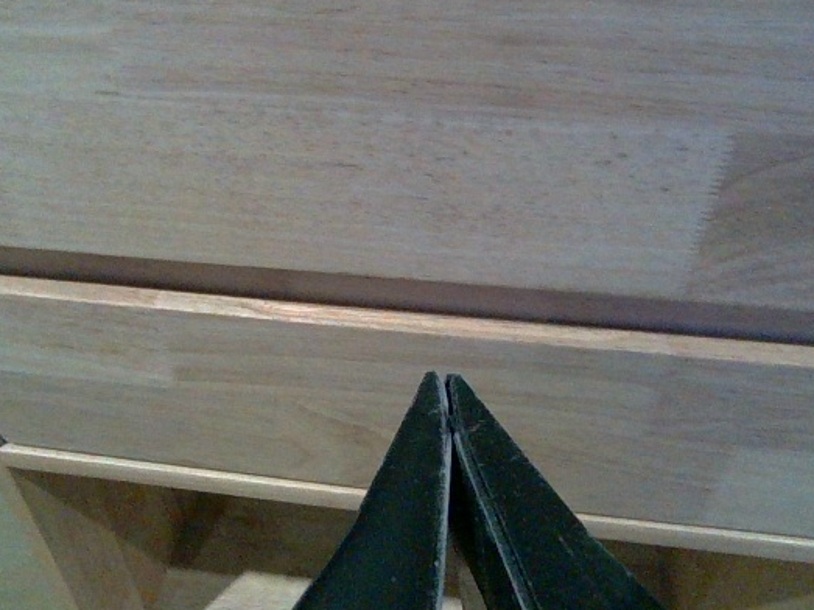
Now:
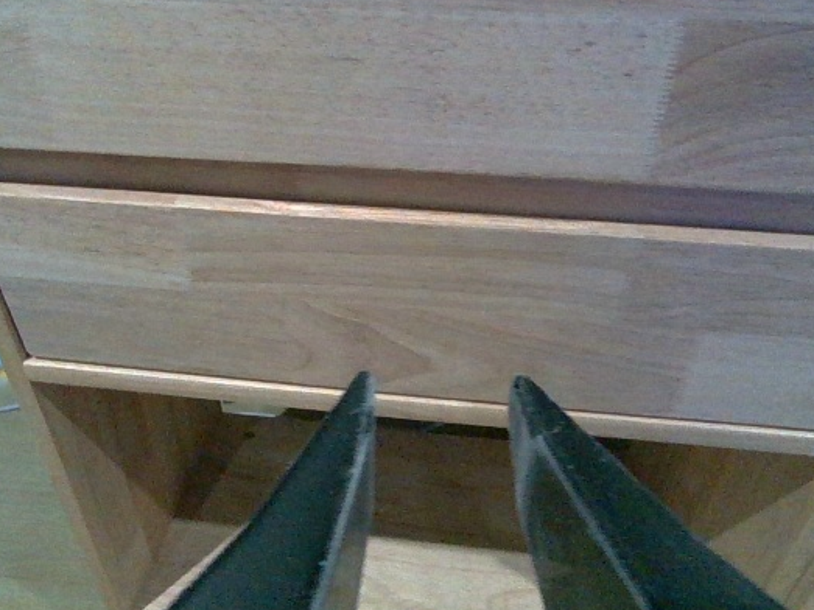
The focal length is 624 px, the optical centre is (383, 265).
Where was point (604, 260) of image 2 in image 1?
[630, 374]
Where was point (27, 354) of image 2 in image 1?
[2, 440]
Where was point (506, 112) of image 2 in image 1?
[524, 224]
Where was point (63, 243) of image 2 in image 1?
[34, 338]
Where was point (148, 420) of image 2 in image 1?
hidden
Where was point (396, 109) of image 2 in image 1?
[398, 218]
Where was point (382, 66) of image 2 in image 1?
[382, 173]
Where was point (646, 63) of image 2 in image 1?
[687, 177]
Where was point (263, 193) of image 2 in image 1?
[252, 292]
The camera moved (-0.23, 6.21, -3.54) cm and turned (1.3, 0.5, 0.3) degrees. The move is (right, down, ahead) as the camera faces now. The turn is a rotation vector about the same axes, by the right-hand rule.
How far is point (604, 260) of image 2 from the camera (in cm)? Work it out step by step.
Match in image 1: (630, 374)
Lens distortion: small
Corrected for the turn = (630, 374) rotated by (-1.3, -0.5, -0.3) degrees = (625, 387)
Shift in y = 387 - 260 = 127 px
Pixels from centre = 387 - 265 = 122 px
Depth = (focal length * move down - pixels from centre * move ahead) / shift = (624 * 6.21 - 122 * (-3.54)) / 127 = (3875.04 - (-431.88)) / 127 = 4306.92 / 127 = 33.9 cm
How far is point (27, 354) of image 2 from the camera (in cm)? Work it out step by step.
Match in image 1: (2, 440)
Lens distortion: small
Corrected for the turn = (2, 440) rotated by (-1.3, -0.5, -0.3) degrees = (-7, 458)
Shift in y = 458 - 354 = 104 px
Pixels from centre = 458 - 265 = 193 px
Depth = (focal length * move down - pixels from centre * move ahead) / shift = (624 * 6.21 - 193 * (-3.54)) / 104 = (3875.04 - (-683.22)) / 104 = 4558.26 / 104 = 43.8 cm
